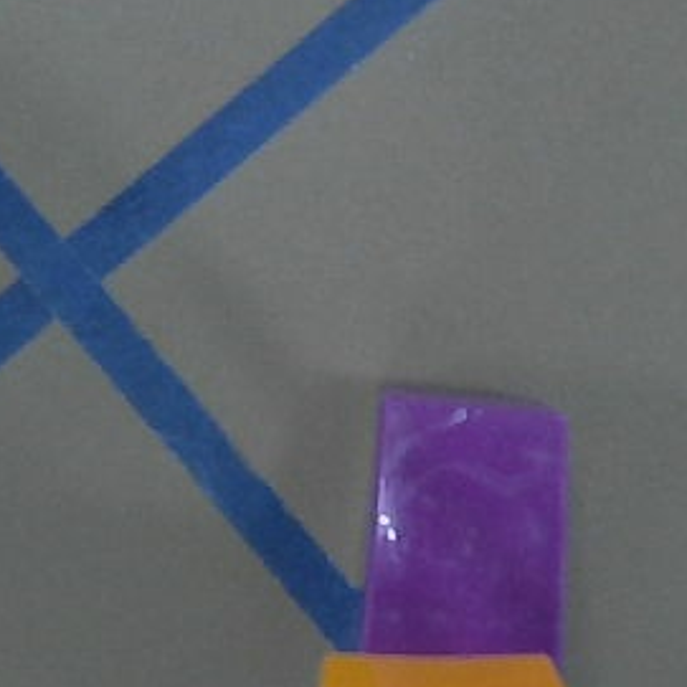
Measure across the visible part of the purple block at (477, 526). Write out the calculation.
True span ≈ 3.2 cm
Opposite edges: (370, 520), (565, 532)
Apparent span = √((565 - 370)² + (532 - 520)²) = 195 px
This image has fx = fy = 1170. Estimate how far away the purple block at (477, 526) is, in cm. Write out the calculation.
Depth = focal length · true span / apparent span = 1170 · 3.2 / 195 = 19.2 cm
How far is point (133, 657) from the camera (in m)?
0.212
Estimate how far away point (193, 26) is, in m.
0.208
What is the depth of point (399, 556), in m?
0.186
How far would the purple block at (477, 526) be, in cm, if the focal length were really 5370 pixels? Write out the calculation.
Depth = focal length · true span / apparent span = 5370 · 3.2 / 195 = 88.1 cm
